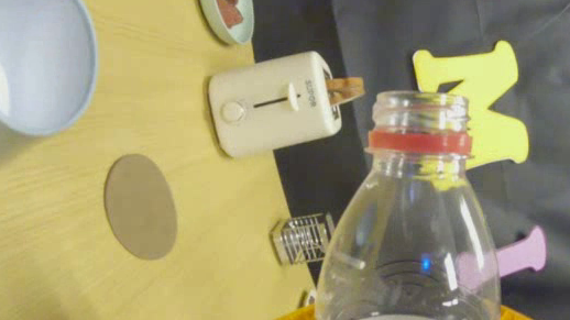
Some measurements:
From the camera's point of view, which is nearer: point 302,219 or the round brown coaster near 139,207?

round brown coaster near 139,207

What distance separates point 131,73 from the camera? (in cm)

31.2

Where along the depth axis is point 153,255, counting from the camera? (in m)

0.275

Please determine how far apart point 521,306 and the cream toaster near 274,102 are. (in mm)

1034

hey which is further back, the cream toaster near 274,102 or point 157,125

cream toaster near 274,102

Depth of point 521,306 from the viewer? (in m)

0.861

